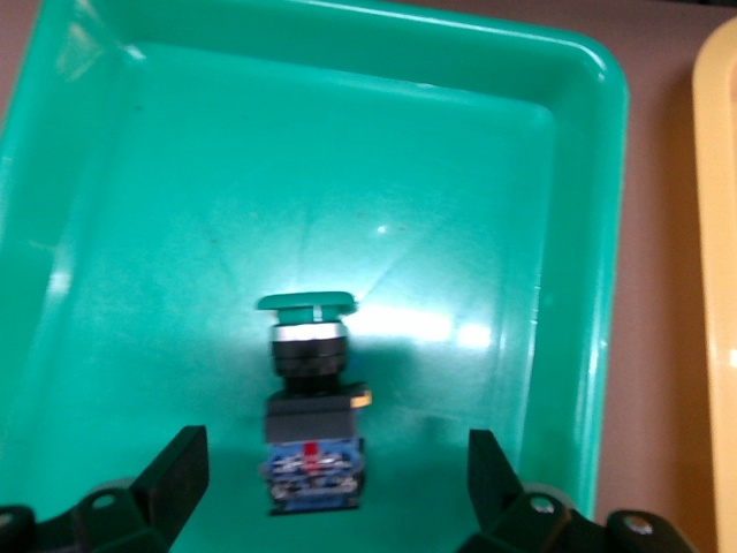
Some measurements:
Input: Is the distance from the camera to the green button at (308, 404) smaller than the distance from the camera to the green tray at (518, 230)? (yes/no)
Output: Yes
Input: Seen from the camera, which is farther off, the yellow tray at (715, 230) or point (235, 50)?
Output: Point (235, 50)
Input: How distant is the green button at (308, 404) from the green tray at (518, 230)? Roughly is fine. Spell it out.
Output: Twelve centimetres
Input: I'm checking: point (137, 216) further than 8 centimetres from the camera? (yes/no)
Output: Yes
Input: depth from camera for point (202, 421)
Roughly is fine. Spell it out.
Output: Nineteen centimetres
Input: depth of point (58, 112)
Roughly is fine. Spell it out.
Output: Nineteen centimetres
Input: Can you estimate how far point (58, 112) is from the yellow tray at (715, 230)? Roughly is fine. Spell it out.
Output: Twenty-eight centimetres
